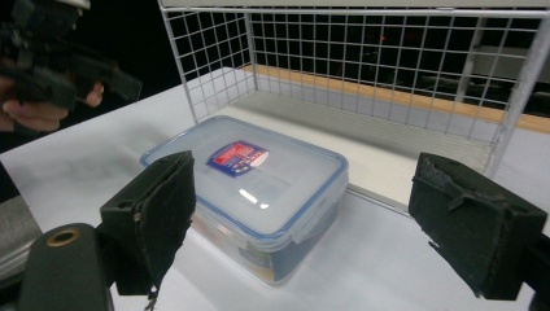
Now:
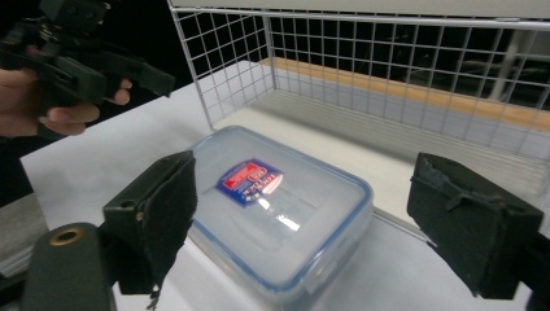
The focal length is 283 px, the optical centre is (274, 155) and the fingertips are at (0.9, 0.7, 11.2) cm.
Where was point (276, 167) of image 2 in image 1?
[262, 146]
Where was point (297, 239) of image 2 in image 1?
[282, 200]
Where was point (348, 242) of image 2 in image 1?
[327, 203]
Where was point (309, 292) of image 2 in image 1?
[295, 242]
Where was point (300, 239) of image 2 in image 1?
[284, 200]
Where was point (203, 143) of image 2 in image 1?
[191, 131]
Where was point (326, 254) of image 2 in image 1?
[308, 210]
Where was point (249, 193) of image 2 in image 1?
[238, 167]
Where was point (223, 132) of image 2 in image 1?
[211, 122]
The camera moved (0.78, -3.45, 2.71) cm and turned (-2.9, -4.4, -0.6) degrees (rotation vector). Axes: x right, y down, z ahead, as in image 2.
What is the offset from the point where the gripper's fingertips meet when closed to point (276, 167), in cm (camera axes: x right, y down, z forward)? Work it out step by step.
Same point in image 1: (262, 146)
Lens distortion: small
Corrected for the turn = (262, 146) rotated by (2.9, 4.4, 0.6) degrees = (284, 132)
Shift in y = 132 - 167 = -35 px
Pixels from centre = 132 - 155 = -23 px
Depth = (focal length × move down - pixels from centre × move ahead) / shift = (283 × (-3.45) - (-23) × 2.71) / (-35) = (-976.35 - (-62.33)) / (-35) = -914.02 / (-35) = 26.1 cm
Right of the camera = (x - centre x) × depth / focal length = (276 - 274) × 26.1 / 283 = 0.2 cm
Down from the camera = (y - centre y) × depth / focal length = (167 - 155) × 26.1 / 283 = 1.1 cm
Offset = (right, down, depth) - fingertips = (0.2, 1.1, 26.1) - (0.9, 0.7, 11.2) = (-0.7, 0.4, 14.9) cm
Would closing now pinch that exact spot? no
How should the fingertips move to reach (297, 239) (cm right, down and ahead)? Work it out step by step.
Same point in image 1: (282, 200)
Lens distortion: small
Corrected for the turn = (282, 200) rotated by (2.9, 4.4, 0.6) degrees = (303, 186)
Shift in y = 186 - 239 = -53 px
Pixels from centre = 186 - 155 = 31 px
Depth = (focal length × move down - pixels from centre × move ahead) / shift = (283 × (-3.45) - 31 × 2.71) / (-53) = (-976.35 - 84.01) / (-53) = -1060.36 / (-53) = 20.0 cm
Right of the camera = (x - centre x) × depth / focal length = (297 - 274) × 20.0 / 283 = 1.6 cm
Down from the camera = (y - centre y) × depth / focal length = (239 - 155) × 20.0 / 283 = 5.9 cm
Offset = (right, down, depth) - fingertips = (1.6, 5.9, 20.0) - (0.9, 0.7, 11.2) = (0.7, 5.2, 8.8) cm
Would closing now pinch that exact spot? no
